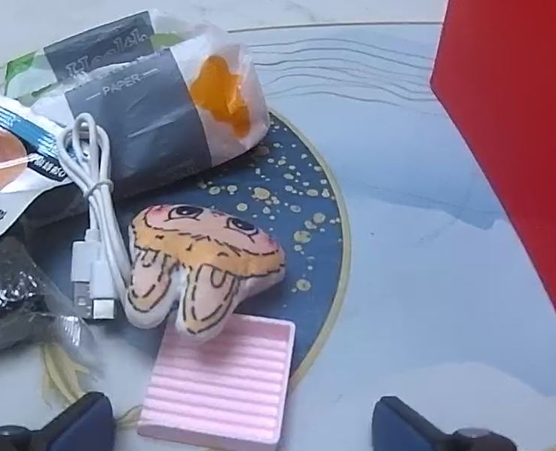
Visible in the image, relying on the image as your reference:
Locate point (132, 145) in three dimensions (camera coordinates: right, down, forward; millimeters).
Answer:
(-55, -31, 209)

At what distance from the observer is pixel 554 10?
0.605ft

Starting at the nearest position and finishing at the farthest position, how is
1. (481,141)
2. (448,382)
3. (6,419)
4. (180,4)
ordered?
(6,419) < (448,382) < (481,141) < (180,4)

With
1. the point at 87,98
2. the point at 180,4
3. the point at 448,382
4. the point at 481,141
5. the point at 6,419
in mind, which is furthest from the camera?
the point at 180,4

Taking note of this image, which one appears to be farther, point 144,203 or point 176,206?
point 144,203

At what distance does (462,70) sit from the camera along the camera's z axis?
0.267 m

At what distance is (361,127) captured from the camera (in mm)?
274

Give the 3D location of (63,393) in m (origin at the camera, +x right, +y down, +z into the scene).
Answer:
(-0.067, 0.052, 0.161)

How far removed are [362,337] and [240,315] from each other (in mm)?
42

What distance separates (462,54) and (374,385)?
0.580 ft

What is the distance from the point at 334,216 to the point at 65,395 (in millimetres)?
124

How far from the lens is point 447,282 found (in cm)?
20.5

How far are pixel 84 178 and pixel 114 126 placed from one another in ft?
0.099

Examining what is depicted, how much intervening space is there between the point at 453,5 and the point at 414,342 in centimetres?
18.0

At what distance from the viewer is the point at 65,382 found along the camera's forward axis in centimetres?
16.4

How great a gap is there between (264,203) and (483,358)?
10.5 centimetres

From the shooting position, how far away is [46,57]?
0.692 ft

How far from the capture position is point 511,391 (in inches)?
6.80

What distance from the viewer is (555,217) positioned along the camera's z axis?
0.198 meters

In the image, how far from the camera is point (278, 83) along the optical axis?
29.8 centimetres

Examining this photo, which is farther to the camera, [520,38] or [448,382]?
[520,38]

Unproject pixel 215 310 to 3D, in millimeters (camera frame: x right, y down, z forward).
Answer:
(-18, 24, 159)

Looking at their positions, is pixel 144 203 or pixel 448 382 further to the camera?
pixel 144 203
